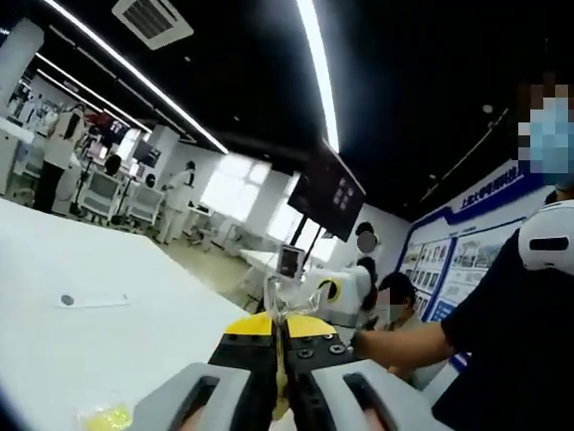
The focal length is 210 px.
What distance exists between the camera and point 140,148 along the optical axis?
2.770 metres

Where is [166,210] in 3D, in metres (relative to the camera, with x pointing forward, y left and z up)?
(3.264, 2.104, 0.086)

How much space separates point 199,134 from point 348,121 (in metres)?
4.757

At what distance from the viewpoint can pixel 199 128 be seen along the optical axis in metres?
4.444

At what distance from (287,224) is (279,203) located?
57.6 cm

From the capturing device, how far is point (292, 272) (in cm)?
113.0

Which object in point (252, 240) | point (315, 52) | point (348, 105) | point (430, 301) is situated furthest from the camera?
point (252, 240)

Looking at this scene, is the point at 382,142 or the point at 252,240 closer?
the point at 382,142

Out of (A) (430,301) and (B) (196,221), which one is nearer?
(A) (430,301)

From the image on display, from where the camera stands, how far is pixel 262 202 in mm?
5324

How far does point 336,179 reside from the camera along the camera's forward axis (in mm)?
1026

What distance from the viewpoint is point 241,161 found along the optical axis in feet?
18.899

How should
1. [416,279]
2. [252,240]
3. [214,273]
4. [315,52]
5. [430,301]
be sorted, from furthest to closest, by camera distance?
[252,240] > [214,273] > [416,279] > [430,301] > [315,52]

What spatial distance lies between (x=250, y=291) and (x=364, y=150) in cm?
284.9

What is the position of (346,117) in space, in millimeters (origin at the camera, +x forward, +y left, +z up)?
(2574, -821, 1322)

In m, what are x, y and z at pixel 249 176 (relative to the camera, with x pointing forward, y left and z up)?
(5.586, 1.021, 1.052)

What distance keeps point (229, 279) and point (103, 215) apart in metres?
2.251

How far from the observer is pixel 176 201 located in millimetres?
3324

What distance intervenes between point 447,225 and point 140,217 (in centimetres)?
440.3

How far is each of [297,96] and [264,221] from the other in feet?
10.570

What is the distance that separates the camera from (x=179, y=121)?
5.122m

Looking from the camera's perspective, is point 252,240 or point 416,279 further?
point 252,240

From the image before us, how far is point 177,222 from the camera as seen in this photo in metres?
3.617
